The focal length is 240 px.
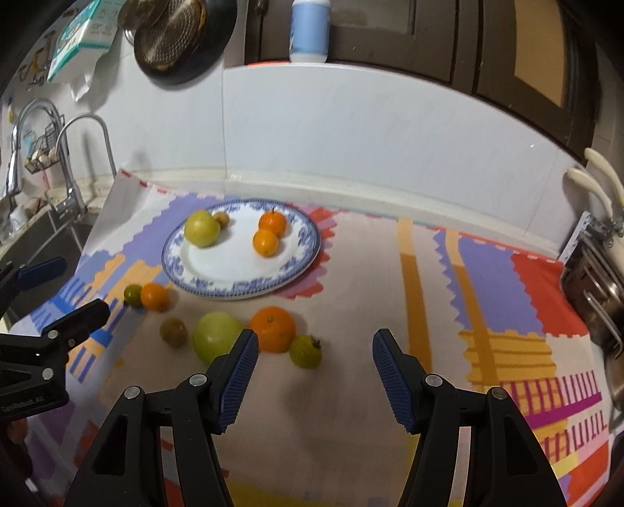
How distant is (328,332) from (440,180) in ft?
0.963

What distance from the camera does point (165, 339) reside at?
7.36 inches

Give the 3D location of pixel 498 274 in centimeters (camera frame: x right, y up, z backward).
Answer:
(29.9, -1.1, -31.1)

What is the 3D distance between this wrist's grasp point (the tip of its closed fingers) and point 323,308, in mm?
120

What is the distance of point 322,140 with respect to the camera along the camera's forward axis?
1.083 feet

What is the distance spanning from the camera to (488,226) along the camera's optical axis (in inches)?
13.49

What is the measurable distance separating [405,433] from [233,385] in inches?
6.21

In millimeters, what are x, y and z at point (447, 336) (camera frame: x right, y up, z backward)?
(145, -74, -227)

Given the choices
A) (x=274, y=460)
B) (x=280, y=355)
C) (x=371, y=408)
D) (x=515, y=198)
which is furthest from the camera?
(x=515, y=198)

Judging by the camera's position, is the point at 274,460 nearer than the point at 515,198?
Yes

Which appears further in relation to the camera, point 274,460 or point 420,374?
point 274,460

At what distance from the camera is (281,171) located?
0.377 metres

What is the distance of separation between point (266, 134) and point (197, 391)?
1.230 ft

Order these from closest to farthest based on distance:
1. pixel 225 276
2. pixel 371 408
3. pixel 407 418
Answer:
pixel 407 418
pixel 371 408
pixel 225 276

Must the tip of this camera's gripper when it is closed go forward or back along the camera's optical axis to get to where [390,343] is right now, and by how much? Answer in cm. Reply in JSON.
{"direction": "back", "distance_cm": 3.2}

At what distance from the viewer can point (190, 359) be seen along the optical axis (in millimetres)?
189

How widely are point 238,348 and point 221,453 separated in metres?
0.119

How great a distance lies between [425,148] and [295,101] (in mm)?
207

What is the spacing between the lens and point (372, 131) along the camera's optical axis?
1.001 ft

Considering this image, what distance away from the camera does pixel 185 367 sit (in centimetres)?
18.2

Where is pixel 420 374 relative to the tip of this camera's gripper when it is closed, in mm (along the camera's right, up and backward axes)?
(38, -3, 52)

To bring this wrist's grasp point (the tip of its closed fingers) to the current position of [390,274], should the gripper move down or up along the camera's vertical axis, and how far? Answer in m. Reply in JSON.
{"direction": "up", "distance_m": 0.029}

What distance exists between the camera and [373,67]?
280 mm

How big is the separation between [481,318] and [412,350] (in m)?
0.118

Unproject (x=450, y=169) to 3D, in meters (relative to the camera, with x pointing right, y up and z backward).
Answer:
(0.211, 0.155, -0.312)

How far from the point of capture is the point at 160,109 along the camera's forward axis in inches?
12.32

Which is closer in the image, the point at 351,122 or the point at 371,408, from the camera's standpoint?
the point at 371,408
